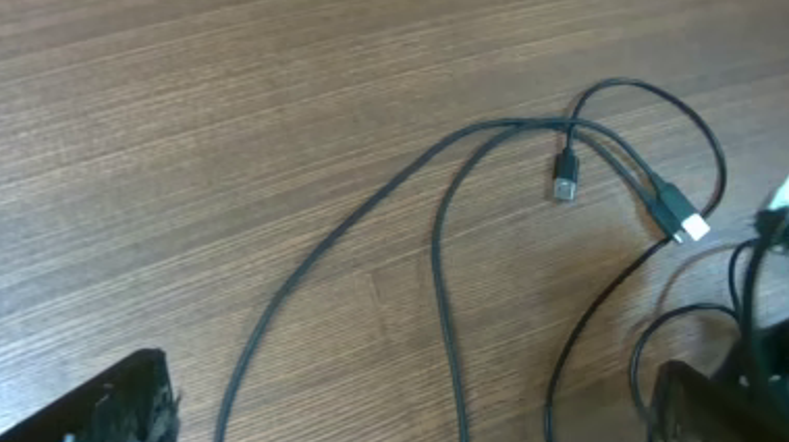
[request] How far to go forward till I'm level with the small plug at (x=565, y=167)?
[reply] 0.314 m forward.
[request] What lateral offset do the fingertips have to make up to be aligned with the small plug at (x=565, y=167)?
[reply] Roughly 0.093 m right.
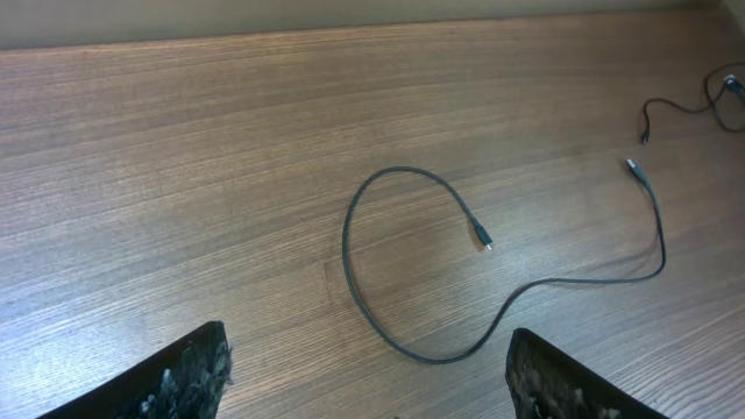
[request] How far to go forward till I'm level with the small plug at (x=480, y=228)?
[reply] 0.321 m forward.
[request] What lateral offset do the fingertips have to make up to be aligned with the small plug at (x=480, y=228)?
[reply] Roughly 0.126 m right.
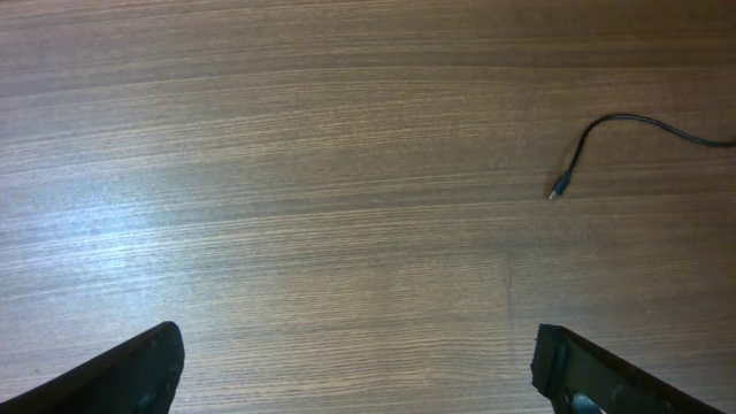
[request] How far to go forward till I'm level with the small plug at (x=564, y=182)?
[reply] 0.231 m forward.
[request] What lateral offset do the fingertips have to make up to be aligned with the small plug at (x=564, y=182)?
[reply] Roughly 0.172 m right.
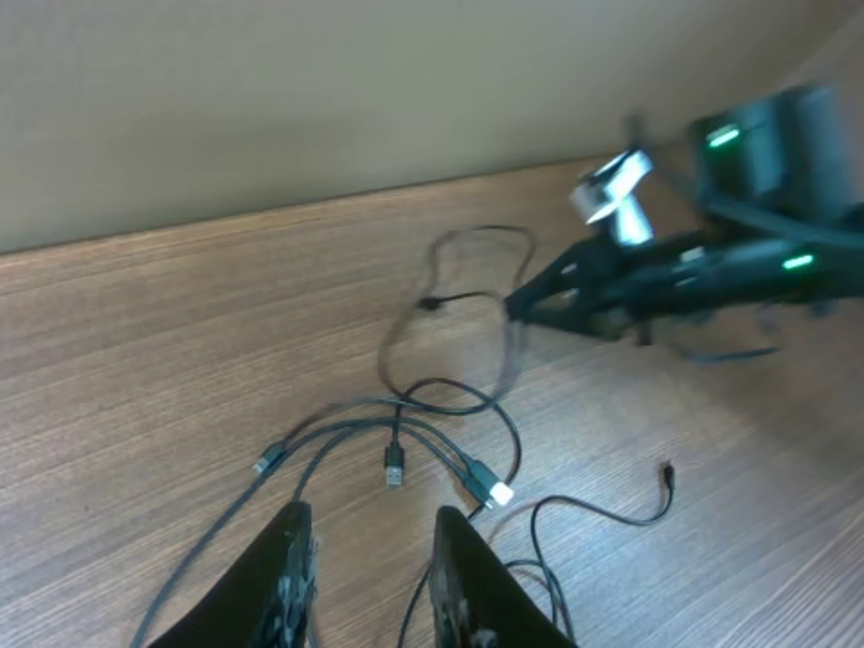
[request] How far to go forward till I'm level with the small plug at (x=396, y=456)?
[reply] 0.298 m forward.
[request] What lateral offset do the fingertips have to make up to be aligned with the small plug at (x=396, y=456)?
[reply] Roughly 0.014 m right.
